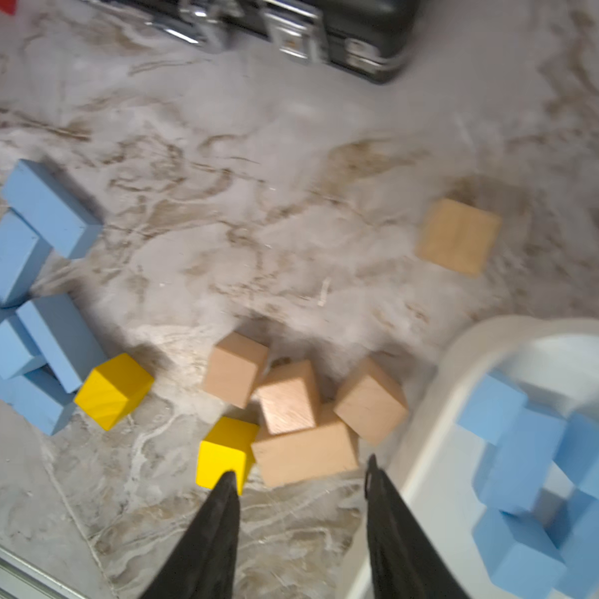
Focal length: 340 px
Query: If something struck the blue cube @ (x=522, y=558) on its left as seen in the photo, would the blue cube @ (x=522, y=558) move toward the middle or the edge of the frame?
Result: the edge
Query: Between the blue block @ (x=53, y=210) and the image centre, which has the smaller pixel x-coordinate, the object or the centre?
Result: the object
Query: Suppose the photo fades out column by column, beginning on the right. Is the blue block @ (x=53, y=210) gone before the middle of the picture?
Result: no
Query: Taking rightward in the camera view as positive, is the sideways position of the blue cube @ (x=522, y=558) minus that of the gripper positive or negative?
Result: positive
